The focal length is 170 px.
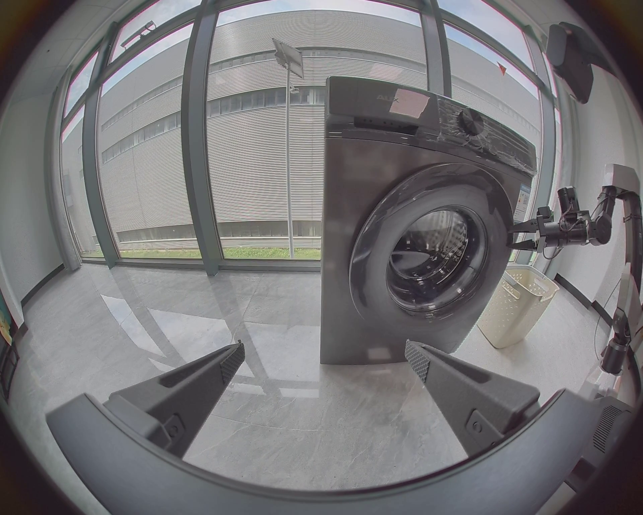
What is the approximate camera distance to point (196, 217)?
92.9 cm

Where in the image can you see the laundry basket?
(516, 305)

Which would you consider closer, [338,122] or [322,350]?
[338,122]

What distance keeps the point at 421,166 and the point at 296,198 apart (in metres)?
0.86

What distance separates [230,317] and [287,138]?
1034mm

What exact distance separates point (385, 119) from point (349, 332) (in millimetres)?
527

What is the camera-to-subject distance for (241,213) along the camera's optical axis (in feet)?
3.56

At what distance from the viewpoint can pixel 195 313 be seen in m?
0.79

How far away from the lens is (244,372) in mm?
547

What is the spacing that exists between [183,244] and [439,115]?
1626 mm

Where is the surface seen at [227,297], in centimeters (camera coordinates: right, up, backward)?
(-54.7, -24.1, -92.5)

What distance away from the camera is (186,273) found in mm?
1127

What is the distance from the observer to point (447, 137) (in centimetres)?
24.4

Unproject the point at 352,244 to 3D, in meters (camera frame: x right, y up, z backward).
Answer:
(0.067, 0.026, -0.362)

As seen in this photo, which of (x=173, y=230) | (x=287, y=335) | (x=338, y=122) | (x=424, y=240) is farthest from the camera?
(x=173, y=230)

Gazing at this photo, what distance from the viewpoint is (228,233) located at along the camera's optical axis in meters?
1.15

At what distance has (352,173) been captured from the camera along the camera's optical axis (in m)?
0.30

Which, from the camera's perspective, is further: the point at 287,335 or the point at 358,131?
the point at 287,335
